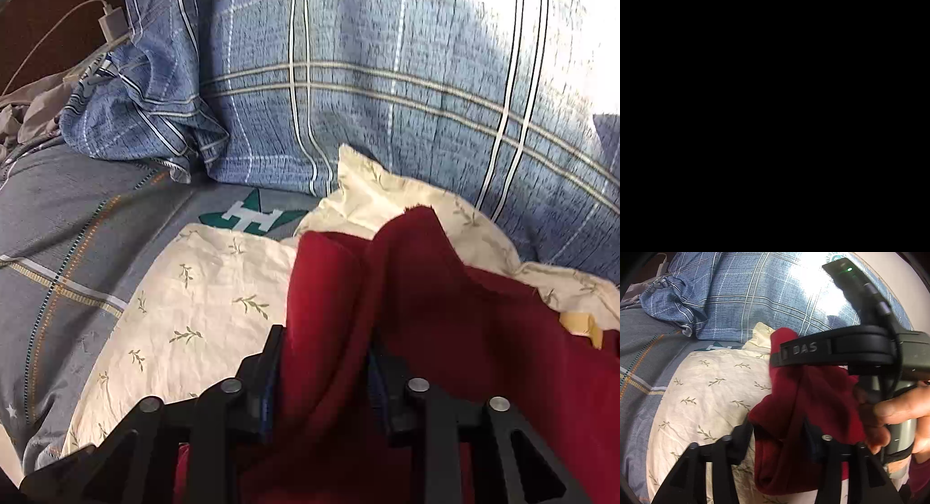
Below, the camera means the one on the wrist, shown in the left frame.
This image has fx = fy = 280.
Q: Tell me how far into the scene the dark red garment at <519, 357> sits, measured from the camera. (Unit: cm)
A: About 10.5 cm from the camera.
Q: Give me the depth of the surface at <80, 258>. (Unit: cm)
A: Approximately 19.4 cm.
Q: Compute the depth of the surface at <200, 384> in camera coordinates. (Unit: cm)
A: Approximately 15.0 cm.
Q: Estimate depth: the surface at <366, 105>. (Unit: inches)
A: Estimated at 6.4 in.
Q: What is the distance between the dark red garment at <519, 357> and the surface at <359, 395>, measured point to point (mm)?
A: Around 89 mm.
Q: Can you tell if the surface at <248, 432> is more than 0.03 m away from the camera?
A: yes
